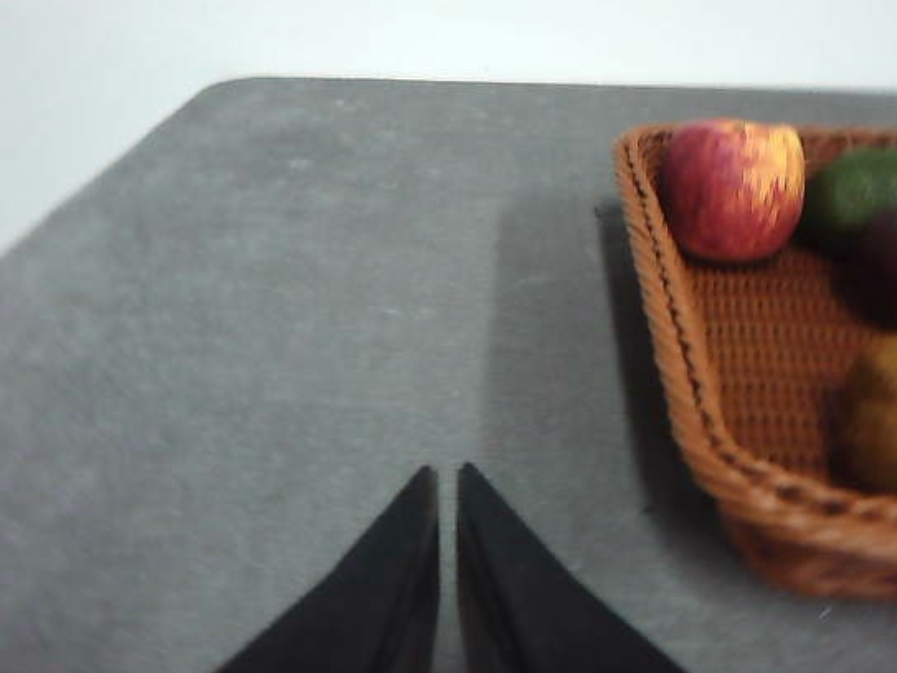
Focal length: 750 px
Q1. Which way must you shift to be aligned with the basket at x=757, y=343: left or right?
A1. Right

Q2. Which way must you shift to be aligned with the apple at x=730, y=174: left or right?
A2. Right

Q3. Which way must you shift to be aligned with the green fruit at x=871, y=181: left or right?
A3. Right

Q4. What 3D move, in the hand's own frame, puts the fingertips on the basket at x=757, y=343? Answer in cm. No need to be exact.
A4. 14 cm to the right; 6 cm down; 21 cm forward

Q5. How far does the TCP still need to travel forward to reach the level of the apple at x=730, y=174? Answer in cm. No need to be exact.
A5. ~26 cm

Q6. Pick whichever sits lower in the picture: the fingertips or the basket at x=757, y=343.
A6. The fingertips

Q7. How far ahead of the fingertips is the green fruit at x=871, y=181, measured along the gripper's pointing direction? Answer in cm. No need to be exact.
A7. ~27 cm

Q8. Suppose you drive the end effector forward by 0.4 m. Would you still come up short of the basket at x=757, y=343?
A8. No

